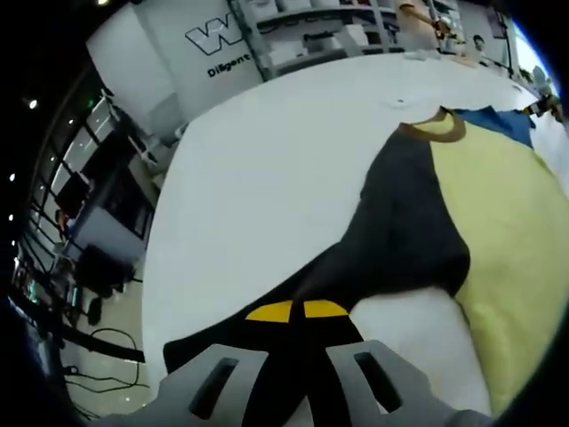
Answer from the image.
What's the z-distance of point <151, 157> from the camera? About 162.0 cm
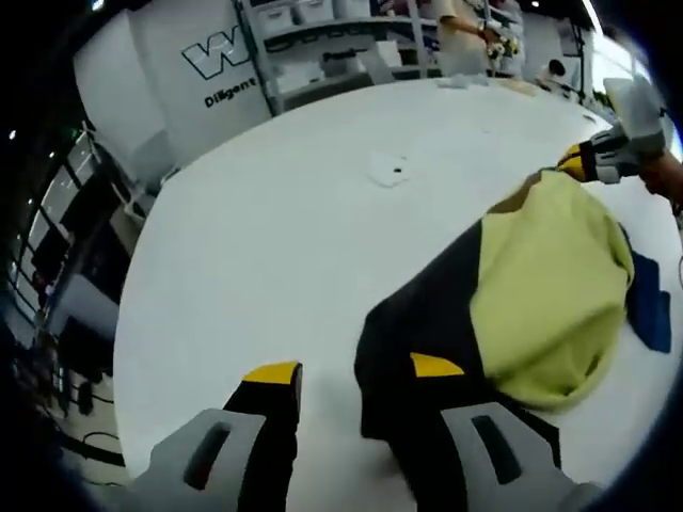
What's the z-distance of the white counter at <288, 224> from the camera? About 24.0 cm
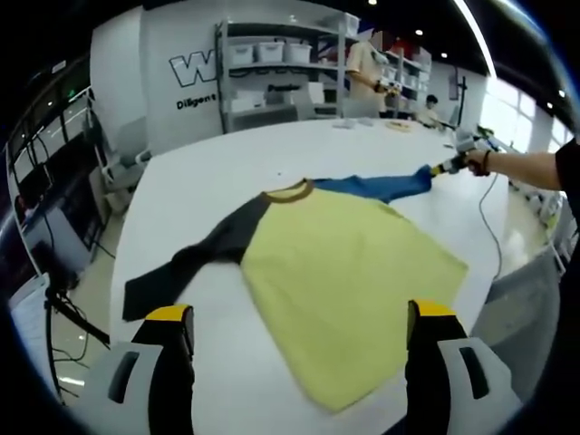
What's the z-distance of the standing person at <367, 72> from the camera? About 116.2 cm
